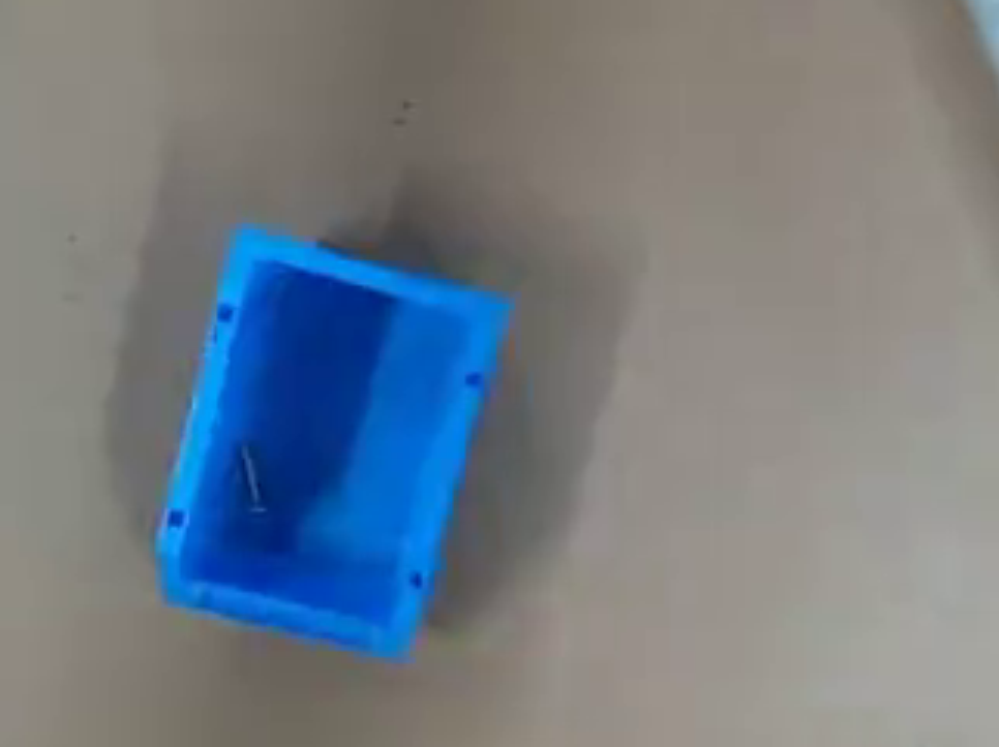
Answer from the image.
The width across the blue storage box works out to 11.4 centimetres.
The depth of the long screw is 56.1 centimetres.
